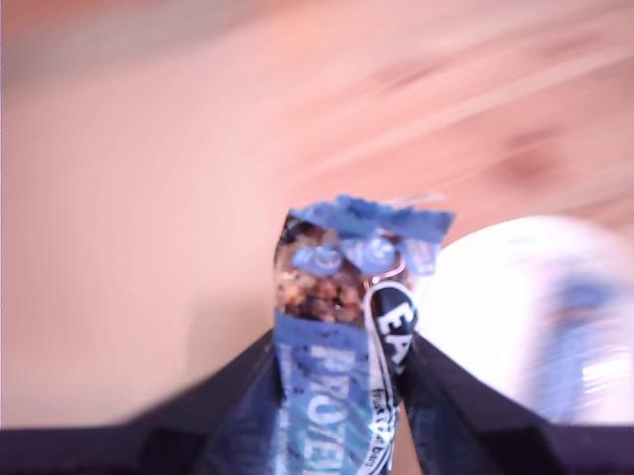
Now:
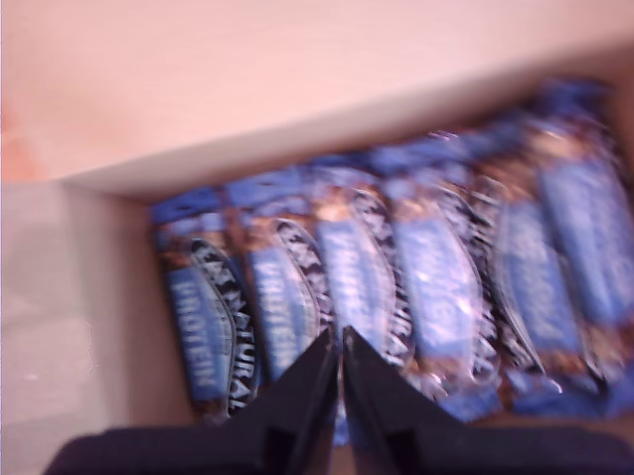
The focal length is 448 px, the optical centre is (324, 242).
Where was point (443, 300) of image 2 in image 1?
out of view
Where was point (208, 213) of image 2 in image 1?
out of view
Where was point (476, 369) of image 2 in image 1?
out of view
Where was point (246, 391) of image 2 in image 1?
out of view
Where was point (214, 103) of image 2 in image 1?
out of view
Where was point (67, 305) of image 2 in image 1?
out of view
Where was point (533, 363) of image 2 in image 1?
out of view
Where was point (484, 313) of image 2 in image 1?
out of view
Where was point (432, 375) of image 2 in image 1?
out of view
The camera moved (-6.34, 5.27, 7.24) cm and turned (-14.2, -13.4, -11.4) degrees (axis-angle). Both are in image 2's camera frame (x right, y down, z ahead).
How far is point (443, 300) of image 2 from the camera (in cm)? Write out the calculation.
Match in image 1: out of view, so can't triangulate
Depth ~ 21.8 cm
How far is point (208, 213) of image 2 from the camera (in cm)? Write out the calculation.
Match in image 1: out of view, so can't triangulate
Depth ~ 23.5 cm
